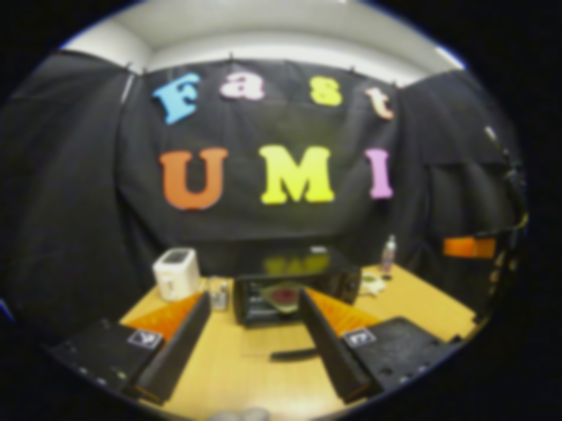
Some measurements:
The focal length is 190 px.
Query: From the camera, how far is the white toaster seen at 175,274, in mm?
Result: 463 millimeters
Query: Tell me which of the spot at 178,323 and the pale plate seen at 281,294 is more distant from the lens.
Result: the pale plate seen at 281,294
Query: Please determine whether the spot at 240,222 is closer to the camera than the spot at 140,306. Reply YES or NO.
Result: NO
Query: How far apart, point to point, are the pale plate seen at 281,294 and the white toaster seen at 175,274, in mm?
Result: 326 millimeters
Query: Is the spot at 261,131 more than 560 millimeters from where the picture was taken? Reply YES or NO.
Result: YES
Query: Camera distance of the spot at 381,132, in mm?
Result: 887 millimeters
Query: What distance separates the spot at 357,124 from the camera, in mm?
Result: 845 millimeters
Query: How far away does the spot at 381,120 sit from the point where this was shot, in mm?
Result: 880 millimeters
